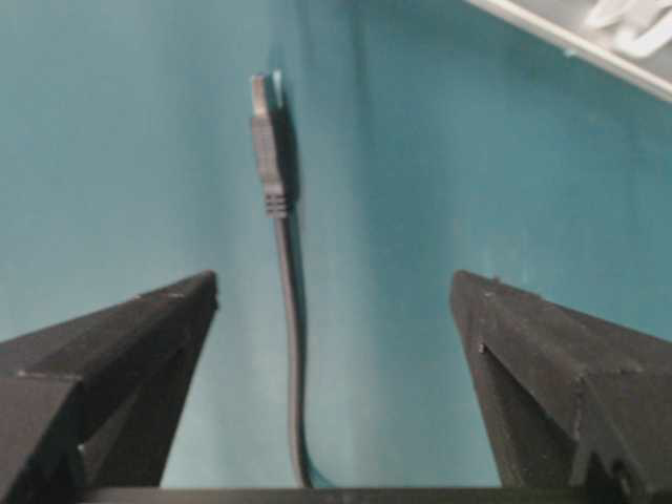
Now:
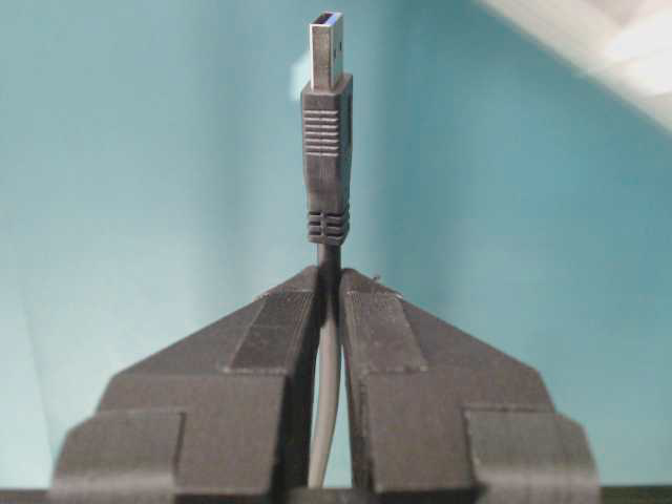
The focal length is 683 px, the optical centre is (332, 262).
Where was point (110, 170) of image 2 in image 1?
[105, 201]
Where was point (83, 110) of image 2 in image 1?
[72, 140]
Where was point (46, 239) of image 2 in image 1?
[45, 281]
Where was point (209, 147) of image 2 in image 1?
[206, 167]
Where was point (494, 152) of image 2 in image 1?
[516, 146]
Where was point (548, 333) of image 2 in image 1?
hidden
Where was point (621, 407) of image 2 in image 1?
out of view
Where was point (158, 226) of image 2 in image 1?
[160, 257]
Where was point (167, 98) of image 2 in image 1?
[158, 118]
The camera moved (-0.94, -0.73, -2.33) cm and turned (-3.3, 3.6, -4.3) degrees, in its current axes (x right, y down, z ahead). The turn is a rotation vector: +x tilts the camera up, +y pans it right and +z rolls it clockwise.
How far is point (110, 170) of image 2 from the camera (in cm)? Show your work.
In image 1: (105, 201)
Lens distortion: small
With the camera's turn undone = (105, 201) rotated by (3.3, -3.6, 4.3) degrees = (61, 140)
Shift in x = 61 - 110 = -49 px
Pixels from centre = 61 - 332 = -271 px
Depth = (focal length · move right - pixels from centre · move ahead) / shift = (683 · (-0.94) - (-271) · (-2.33)) / (-49) = (-642.02 - 631.43) / (-49) = -1273.45 / (-49) = 26.0 cm
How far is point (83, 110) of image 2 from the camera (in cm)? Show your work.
In image 1: (72, 140)
Lens distortion: small
With the camera's turn undone = (72, 140) rotated by (3.3, -3.6, 4.3) degrees = (30, 73)
Shift in x = 30 - 83 = -53 px
Pixels from centre = 30 - 332 = -302 px
Depth = (focal length · move right - pixels from centre · move ahead) / shift = (683 · (-0.94) - (-302) · (-2.33)) / (-53) = (-642.02 - 703.66) / (-53) = -1345.68 / (-53) = 25.4 cm
